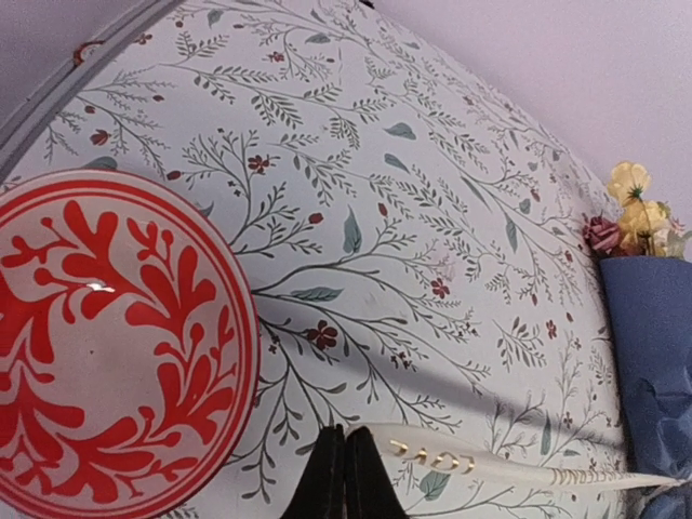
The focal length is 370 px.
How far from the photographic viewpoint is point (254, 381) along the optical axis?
10.5 centimetres

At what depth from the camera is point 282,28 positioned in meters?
0.281

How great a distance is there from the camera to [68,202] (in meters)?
0.107

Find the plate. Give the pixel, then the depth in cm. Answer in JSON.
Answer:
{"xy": [119, 358], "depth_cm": 12.5}

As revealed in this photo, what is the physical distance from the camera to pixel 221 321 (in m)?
0.122

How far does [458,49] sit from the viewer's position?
16.41 inches

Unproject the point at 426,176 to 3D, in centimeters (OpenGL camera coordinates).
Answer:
(6.5, 6.0, -27.6)

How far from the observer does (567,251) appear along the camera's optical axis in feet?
1.116

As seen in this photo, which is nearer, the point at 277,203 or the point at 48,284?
the point at 48,284

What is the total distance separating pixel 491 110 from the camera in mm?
388

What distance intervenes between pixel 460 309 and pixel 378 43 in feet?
0.913

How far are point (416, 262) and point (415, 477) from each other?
13.2 cm

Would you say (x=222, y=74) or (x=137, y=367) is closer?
(x=137, y=367)

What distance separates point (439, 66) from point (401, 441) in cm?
38.3

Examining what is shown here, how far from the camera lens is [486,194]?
0.304 metres

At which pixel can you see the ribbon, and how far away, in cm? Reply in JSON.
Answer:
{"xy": [519, 466], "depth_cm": 20.3}

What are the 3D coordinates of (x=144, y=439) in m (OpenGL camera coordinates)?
(-0.073, -0.068, -0.110)

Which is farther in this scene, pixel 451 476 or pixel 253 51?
pixel 253 51

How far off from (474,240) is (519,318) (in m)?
0.071
